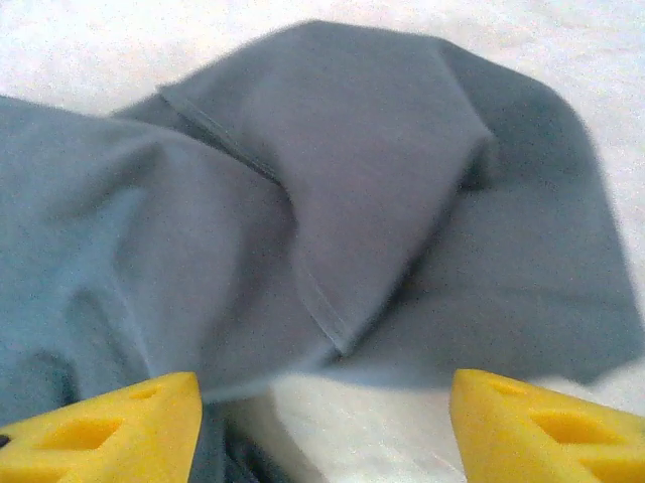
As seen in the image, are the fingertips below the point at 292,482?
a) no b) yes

a

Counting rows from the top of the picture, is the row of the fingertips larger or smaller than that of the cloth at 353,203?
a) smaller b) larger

b

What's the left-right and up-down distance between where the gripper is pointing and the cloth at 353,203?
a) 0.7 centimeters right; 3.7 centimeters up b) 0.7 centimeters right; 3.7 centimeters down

a

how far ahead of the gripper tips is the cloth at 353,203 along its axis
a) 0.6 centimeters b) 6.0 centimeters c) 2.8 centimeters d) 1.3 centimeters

c

